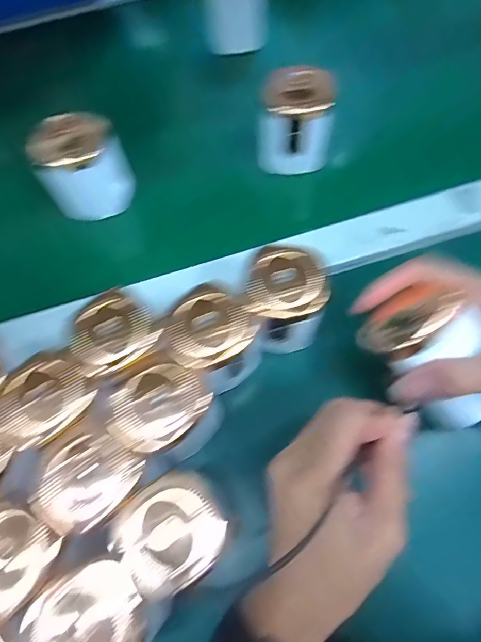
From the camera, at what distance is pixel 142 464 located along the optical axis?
0.757 ft

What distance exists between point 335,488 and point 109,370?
148 millimetres

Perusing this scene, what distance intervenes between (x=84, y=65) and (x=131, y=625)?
711 mm

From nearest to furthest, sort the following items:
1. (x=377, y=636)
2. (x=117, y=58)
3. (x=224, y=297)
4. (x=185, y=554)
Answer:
1. (x=185, y=554)
2. (x=224, y=297)
3. (x=377, y=636)
4. (x=117, y=58)

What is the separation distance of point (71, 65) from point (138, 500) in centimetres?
65.6

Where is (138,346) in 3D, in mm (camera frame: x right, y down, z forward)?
(-65, 16, 256)

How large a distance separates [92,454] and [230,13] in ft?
1.536

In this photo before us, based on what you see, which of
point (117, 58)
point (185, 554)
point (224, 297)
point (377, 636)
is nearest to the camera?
point (185, 554)

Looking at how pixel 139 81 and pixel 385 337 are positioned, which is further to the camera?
pixel 139 81

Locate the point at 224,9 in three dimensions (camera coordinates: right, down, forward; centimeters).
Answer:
(-1.7, -33.9, 43.7)

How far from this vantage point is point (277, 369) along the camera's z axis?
1.040ft

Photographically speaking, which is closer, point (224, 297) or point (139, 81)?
point (224, 297)

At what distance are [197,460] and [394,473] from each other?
0.134 meters

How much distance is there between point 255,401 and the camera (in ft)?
1.019

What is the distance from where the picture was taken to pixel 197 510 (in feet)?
0.717

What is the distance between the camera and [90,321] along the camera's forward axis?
0.257m

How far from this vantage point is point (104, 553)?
0.694 ft

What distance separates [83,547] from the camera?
8.34 inches

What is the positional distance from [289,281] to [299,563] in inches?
6.37

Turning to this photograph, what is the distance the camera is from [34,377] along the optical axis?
9.83 inches

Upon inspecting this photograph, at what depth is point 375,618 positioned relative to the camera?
0.987 feet

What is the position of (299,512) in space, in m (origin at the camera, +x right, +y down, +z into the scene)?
(0.028, 0.091, 0.192)
